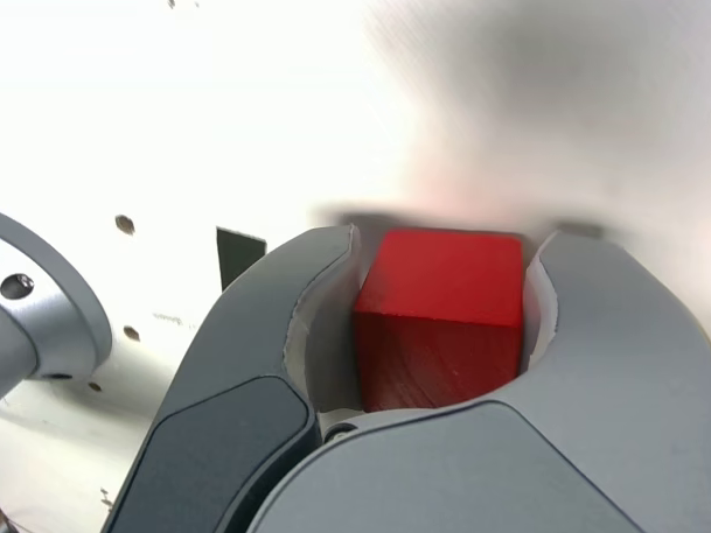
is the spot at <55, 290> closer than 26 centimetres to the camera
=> Yes
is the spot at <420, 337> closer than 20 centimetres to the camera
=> Yes
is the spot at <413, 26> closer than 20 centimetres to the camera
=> Yes
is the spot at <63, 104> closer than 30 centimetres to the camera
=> Yes
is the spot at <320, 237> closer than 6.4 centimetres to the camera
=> No
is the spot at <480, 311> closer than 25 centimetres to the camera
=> Yes
